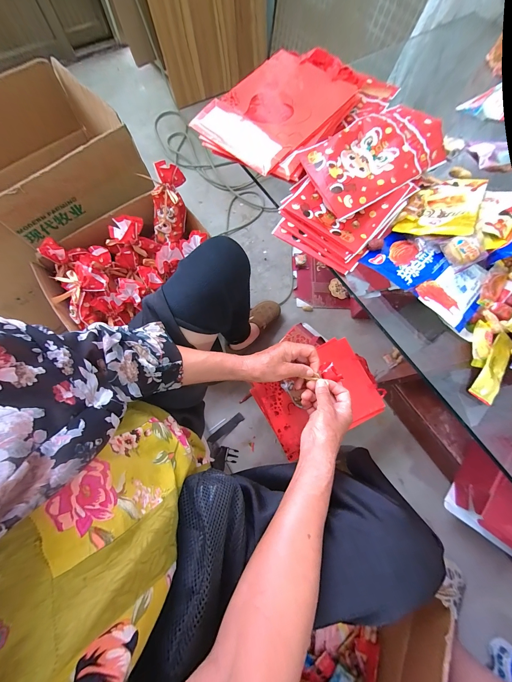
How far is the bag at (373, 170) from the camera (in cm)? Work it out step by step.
Endpoints: (317, 190), (439, 119)
Physical span ≈ 23.3 cm
Apparent span = √((439 − 317)² + (190 − 119)²) = 141 px
Focal length ≈ 240 px
Distance from the camera = focal length × physical span / apparent span = 240 × 23.3 / 141 = 39.7 cm
